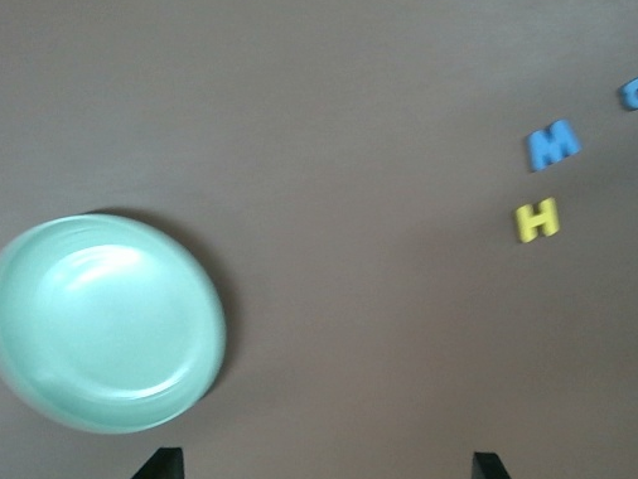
1. Viewed in portrait after a clockwise quarter-turn, does the blue letter at (x=552, y=144) lie toward the top or bottom?
Bottom.
2. If y increases upward from the bottom of the image, is the y of the blue letter at (x=552, y=144) minus the y of the yellow letter at (x=527, y=219) negative or positive?
Positive.
3. To measure how far the yellow letter at (x=527, y=219) is from the gripper, holding the tape's zero end at the gripper, which way would the tape run as seen from the camera, right or left?
Right.
4. In a list sorted by decreasing x-coordinate, would an object exactly at the image centre come before or after the blue letter at (x=552, y=144)?
After.
5. If the arm reached for the image centre instead of the yellow letter at (x=527, y=219), which way would it be off from the yellow letter at (x=527, y=219), right or left?
Left.
